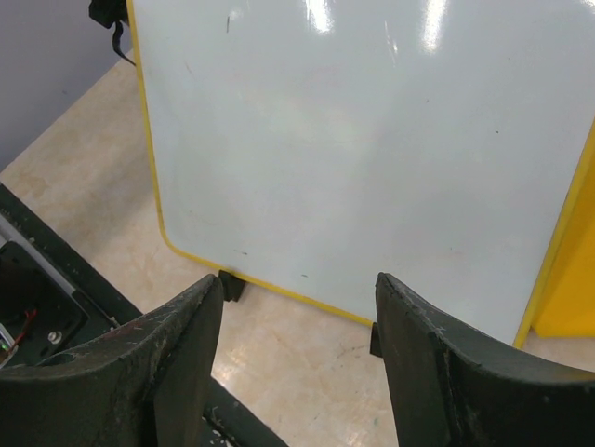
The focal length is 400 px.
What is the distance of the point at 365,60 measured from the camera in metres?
0.26

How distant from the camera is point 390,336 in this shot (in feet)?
0.41

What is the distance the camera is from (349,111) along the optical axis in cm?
27.6

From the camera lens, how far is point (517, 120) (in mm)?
226

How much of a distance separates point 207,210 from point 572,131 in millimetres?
288

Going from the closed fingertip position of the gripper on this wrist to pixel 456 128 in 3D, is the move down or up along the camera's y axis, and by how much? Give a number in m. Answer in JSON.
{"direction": "up", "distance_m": 0.080}

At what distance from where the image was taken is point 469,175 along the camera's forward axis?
25.1 centimetres

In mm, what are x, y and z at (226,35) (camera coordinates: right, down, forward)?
(-52, -138, 298)

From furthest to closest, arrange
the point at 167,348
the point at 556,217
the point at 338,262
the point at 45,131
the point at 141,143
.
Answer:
the point at 45,131, the point at 141,143, the point at 338,262, the point at 556,217, the point at 167,348

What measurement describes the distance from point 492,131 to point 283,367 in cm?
26.1

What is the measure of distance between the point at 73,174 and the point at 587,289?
0.63 m

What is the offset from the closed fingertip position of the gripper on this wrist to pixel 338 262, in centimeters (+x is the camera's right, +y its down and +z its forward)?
(3.3, 1.0, 17.8)

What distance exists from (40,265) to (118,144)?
199 mm

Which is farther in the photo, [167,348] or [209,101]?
[209,101]

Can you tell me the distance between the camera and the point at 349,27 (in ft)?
0.83

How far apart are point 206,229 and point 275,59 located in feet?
0.57

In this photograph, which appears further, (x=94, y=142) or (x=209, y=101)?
(x=94, y=142)

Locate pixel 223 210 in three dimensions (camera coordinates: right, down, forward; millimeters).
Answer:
(-67, -11, 367)

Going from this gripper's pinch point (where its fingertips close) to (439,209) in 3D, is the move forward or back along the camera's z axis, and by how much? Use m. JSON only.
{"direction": "forward", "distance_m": 0.120}

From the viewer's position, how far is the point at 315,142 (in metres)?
0.30

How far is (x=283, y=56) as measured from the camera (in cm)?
28.3

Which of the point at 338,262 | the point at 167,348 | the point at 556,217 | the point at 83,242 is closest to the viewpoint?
the point at 167,348

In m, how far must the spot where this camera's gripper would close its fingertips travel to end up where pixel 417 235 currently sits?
0.16

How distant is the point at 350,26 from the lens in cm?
25.3

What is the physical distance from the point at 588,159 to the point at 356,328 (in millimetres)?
225

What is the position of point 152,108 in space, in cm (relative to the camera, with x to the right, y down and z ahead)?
(-13.1, -10.3, 36.6)

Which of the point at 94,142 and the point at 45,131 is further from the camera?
the point at 45,131
